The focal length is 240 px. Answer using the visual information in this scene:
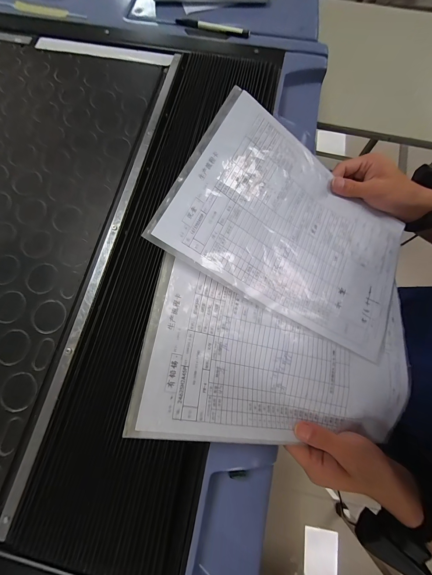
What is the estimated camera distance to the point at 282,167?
11.69 inches

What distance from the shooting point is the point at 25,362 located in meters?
0.284

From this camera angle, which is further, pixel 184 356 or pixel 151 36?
pixel 151 36

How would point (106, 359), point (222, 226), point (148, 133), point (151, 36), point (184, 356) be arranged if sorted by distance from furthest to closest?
point (151, 36), point (148, 133), point (106, 359), point (222, 226), point (184, 356)

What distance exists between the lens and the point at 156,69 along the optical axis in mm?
400

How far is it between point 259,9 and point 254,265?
52.0 cm

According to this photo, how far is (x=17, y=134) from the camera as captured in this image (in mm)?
362

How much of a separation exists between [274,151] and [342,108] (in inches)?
43.42

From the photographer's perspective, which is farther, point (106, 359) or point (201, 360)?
point (106, 359)

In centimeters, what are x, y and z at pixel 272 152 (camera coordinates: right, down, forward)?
(7.0, -16.7, 28.7)

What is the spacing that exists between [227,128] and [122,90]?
0.859 ft

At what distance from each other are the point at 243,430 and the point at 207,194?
246 mm

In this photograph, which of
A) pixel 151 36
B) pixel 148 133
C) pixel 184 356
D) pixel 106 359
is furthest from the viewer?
pixel 151 36

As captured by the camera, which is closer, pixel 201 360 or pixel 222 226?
pixel 201 360

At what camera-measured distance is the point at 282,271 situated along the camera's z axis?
28.5 cm

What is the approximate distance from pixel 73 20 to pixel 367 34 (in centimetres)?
96.5

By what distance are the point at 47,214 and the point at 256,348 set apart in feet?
1.115

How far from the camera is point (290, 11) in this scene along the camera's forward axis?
416mm

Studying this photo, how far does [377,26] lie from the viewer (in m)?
0.782

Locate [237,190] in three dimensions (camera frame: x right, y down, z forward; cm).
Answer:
(2.5, -11.5, 27.4)

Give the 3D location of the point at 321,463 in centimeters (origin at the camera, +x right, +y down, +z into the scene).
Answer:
(10.8, 18.0, 25.2)

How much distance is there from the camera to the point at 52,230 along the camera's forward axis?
1.065 ft

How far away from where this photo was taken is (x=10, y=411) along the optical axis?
272 mm
